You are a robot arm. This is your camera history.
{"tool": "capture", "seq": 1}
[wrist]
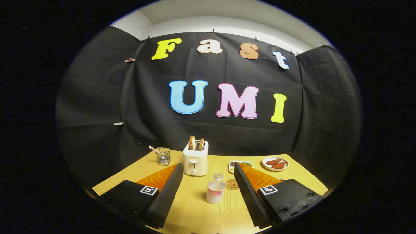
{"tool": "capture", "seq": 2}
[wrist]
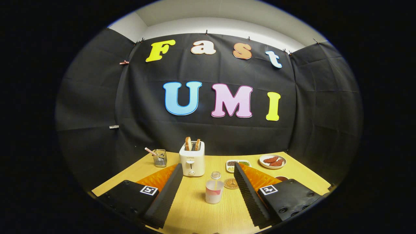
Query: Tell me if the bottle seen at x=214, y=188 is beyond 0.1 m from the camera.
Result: Yep
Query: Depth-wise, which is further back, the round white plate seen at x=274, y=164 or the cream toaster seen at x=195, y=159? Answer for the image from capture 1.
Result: The round white plate
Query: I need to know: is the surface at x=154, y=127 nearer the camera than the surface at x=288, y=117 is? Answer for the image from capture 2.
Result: Yep
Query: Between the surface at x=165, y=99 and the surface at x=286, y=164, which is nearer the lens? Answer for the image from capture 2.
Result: The surface at x=286, y=164
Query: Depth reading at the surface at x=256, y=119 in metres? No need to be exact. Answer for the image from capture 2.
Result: Roughly 0.88 m
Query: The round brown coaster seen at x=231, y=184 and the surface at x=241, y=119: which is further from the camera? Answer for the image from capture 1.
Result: The surface at x=241, y=119
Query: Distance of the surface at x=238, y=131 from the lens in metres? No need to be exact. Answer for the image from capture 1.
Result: Roughly 0.85 m
